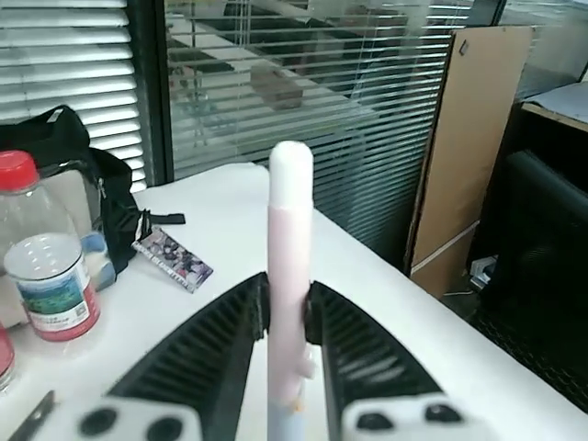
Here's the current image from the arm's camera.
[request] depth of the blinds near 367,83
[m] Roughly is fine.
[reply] 0.90 m
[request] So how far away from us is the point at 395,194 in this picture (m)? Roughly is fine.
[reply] 1.16 m
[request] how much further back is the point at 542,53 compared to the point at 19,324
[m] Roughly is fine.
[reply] 0.79 m
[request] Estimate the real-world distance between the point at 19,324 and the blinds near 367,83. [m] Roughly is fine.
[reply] 0.75 m
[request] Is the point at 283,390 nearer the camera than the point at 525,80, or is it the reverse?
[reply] the point at 283,390
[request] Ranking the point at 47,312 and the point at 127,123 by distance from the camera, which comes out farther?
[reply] the point at 127,123
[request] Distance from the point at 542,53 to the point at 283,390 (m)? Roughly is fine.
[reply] 1.42 m
